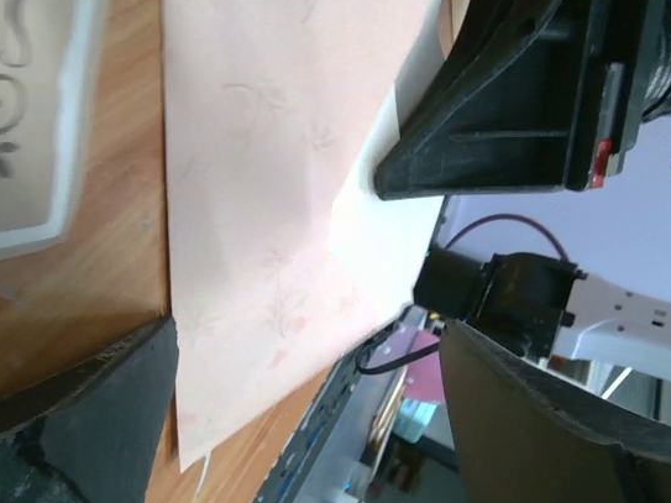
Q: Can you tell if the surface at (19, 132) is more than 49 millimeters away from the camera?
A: Yes.
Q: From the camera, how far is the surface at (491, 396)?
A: 108 millimeters.
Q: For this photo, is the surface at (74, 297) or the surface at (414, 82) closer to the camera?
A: The surface at (74, 297).
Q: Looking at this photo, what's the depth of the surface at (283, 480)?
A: 386 millimeters.
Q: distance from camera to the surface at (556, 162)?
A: 224 millimeters.
